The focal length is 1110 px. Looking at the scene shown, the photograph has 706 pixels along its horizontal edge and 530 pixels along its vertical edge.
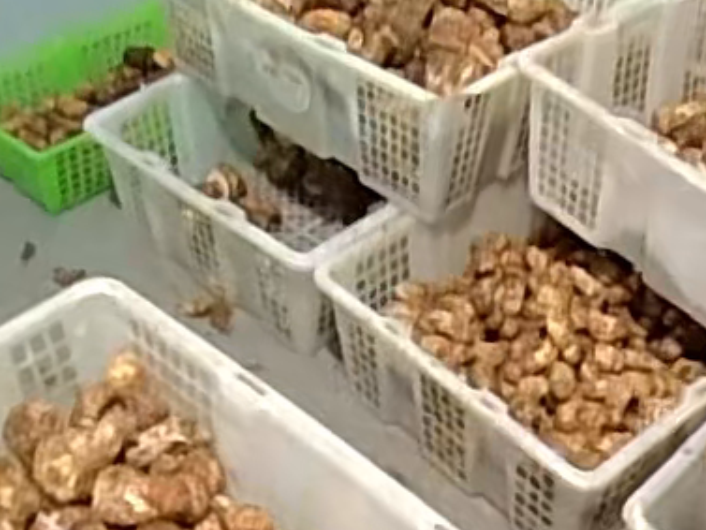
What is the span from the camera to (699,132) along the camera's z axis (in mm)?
1152

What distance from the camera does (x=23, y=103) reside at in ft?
4.941

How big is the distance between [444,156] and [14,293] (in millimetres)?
548

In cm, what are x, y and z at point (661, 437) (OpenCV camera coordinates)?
(25.0, 14.0, 89.2)

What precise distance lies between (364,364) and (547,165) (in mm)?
266

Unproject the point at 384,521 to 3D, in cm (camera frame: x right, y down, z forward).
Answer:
(1.8, 14.4, 63.1)

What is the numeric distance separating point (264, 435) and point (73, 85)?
0.971 metres

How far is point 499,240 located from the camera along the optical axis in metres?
1.187

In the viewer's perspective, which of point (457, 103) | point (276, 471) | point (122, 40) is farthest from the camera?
point (122, 40)

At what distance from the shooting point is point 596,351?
3.509 ft

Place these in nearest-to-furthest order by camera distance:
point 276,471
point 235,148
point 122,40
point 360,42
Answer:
point 276,471 → point 360,42 → point 235,148 → point 122,40

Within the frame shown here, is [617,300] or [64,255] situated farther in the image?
[64,255]

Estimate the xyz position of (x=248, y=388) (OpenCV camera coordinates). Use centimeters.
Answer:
(-6.4, 7.5, 69.0)

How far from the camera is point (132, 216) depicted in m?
1.309

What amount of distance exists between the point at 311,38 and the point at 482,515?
0.476m

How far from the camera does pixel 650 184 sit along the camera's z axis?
0.945m

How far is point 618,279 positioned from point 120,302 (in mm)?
555

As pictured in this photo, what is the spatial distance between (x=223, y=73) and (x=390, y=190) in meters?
0.263

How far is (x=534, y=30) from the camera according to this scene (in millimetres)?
1182

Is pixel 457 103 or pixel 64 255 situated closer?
pixel 457 103

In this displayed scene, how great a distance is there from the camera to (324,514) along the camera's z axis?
68.3 cm

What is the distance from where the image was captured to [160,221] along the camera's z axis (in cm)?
130.4

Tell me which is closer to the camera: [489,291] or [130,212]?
[489,291]
